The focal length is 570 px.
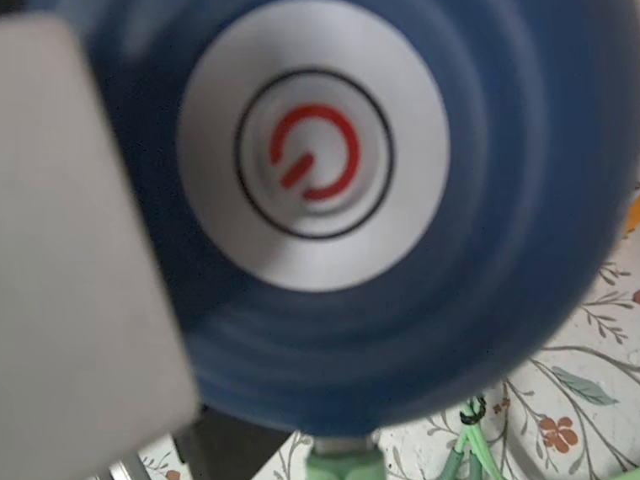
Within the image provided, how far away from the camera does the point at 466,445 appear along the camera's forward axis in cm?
25.6

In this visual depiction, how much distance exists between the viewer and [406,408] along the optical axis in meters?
0.07

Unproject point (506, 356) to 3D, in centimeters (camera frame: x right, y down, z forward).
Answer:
(2.2, 1.3, 6.4)

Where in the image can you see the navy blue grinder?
(326, 99)

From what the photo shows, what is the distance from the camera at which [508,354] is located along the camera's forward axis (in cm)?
6.4

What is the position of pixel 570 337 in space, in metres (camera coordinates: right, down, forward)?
(0.113, 0.040, 0.245)

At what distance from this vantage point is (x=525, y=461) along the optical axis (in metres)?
0.25

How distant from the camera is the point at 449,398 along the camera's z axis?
0.07 metres

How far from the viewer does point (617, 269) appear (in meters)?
0.24

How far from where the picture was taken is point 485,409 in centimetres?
25.3

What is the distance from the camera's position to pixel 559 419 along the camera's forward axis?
243 millimetres
